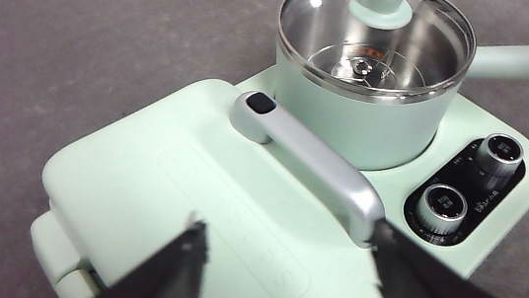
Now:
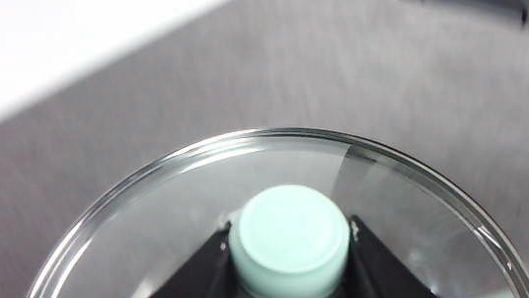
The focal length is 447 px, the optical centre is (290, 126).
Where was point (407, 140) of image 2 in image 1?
[465, 8]
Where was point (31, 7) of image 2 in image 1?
out of view
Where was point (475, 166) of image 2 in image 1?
[513, 32]
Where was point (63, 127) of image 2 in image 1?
out of view
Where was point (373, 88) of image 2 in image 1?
out of view
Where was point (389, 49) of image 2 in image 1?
out of view
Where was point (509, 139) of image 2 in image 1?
out of view
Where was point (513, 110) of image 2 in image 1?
out of view
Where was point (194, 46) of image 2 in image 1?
out of view
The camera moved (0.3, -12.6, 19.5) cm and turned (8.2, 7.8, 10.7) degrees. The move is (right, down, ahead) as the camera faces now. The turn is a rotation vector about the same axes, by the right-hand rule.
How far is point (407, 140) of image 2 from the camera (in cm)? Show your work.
Same point in image 1: (465, 8)
Lens distortion: small
Without the rotation = (465, 8) rotated by (-8.2, -7.8, -10.7) degrees = (377, 55)
Disparity in y = 55 - 140 = -85 px
Pixels from centre = 55 - 126 = -71 px
Depth = (focal length * move down - pixels from centre * move ahead) / disparity = (447 * (-12.6) - (-71) * 19.5) / (-85) = (-5632.2 - (-1384.5)) / (-85) = -4247.7 / (-85) = 50.0 cm
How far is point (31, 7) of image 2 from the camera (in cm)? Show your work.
Same point in image 1: out of view, so can't triangulate
Depth by eye: about 50.2 cm
